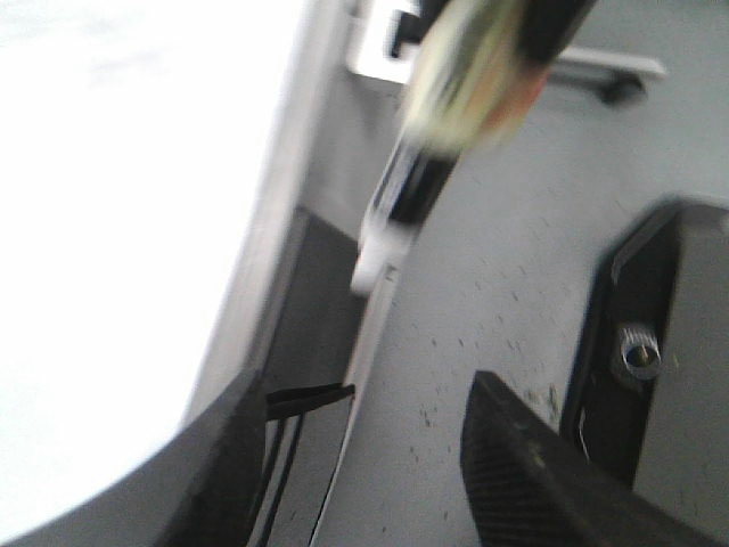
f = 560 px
In this image, the depth of the surface at [25, 275] is roughly 8 in.
In this image, the depth of the surface at [656, 486] is roughly 28 in.
In this image, the depth of the surface at [116, 391] is roughly 9 in.
In this image, the depth of the surface at [245, 121] is roughly 10 in.
In this image, the depth of the surface at [680, 189] is roughly 39 in.
